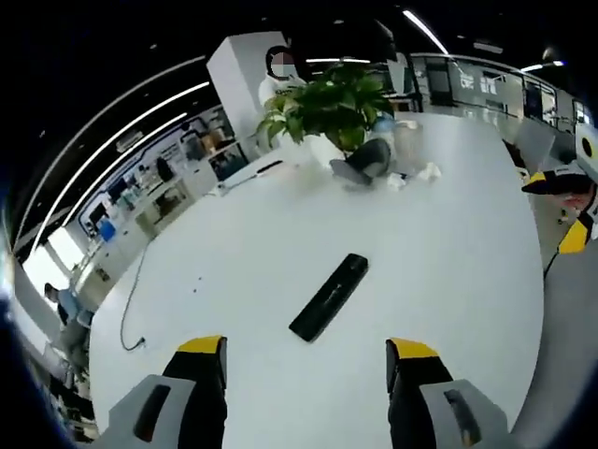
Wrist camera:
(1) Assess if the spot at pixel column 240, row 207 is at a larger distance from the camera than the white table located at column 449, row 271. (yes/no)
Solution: Yes
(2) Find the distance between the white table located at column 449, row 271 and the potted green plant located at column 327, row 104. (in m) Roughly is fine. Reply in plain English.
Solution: Close to 0.43 meters.
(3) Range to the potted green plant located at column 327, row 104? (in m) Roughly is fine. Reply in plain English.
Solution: 0.38 meters or so.
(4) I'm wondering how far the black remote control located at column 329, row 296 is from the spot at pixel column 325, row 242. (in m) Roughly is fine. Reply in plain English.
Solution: It comes to 0.12 meters.
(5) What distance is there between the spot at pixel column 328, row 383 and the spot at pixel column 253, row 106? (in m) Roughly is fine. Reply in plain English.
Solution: About 2.83 meters.
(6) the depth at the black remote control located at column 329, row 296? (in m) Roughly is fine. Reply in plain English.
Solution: It's about 0.27 meters away.
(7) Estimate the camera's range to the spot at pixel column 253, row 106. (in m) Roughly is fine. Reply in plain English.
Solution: Roughly 2.11 meters from the viewpoint.
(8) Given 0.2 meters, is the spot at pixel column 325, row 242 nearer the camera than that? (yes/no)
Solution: No
